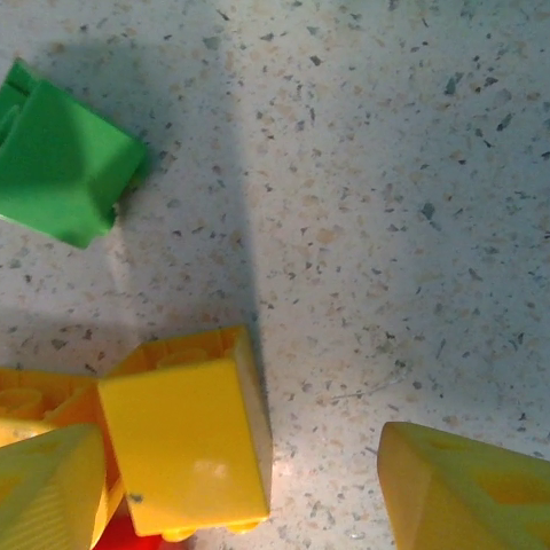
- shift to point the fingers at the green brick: 0.04 m to the left, then 0.05 m up
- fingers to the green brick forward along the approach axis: 0.03 m
